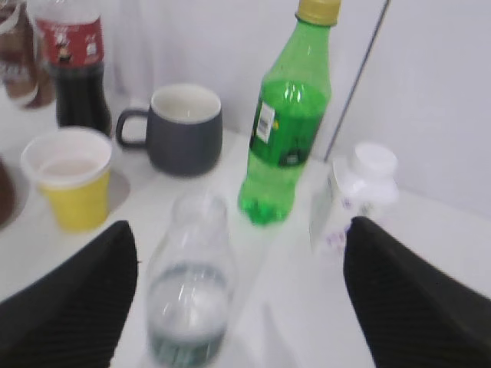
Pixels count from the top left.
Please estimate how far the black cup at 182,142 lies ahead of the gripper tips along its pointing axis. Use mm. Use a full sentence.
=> Along the tool axis, the black cup at 182,142 sits beyond the tool tip by 281 mm.
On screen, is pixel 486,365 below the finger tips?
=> Yes.
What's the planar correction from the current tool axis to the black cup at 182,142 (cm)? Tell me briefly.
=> Move 6.0 cm to the left and 6.6 cm down.
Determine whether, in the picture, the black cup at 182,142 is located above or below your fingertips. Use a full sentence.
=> In the picture, the black cup at 182,142 is above the fingertips.
